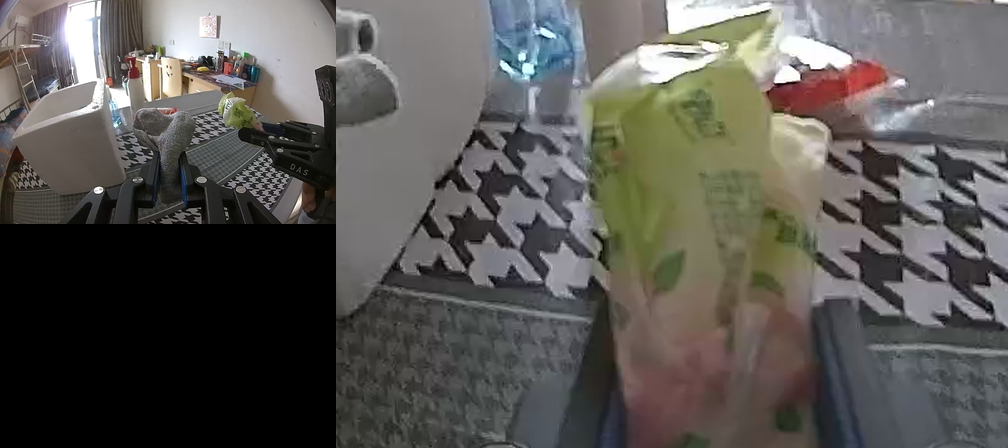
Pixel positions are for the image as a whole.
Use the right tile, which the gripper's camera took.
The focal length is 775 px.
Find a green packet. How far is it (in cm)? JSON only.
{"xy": [706, 248], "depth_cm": 10.4}
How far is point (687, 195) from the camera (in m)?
0.108
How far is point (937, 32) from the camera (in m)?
0.467
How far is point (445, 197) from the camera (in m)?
0.354
